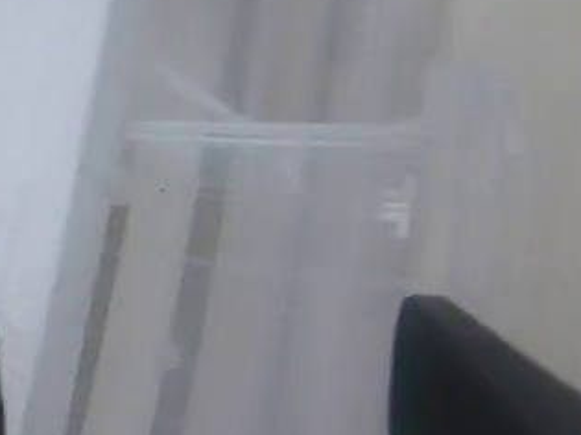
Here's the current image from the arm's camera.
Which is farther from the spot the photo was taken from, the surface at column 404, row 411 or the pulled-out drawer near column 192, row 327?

The pulled-out drawer near column 192, row 327, I'd say.

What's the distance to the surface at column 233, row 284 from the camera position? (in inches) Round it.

15 in from the camera.

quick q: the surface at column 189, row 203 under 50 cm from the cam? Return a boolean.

True

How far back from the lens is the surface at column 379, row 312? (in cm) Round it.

I'd say 45 cm.

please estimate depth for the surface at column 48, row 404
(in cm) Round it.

The surface at column 48, row 404 sits about 25 cm away.

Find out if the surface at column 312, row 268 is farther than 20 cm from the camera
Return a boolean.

True

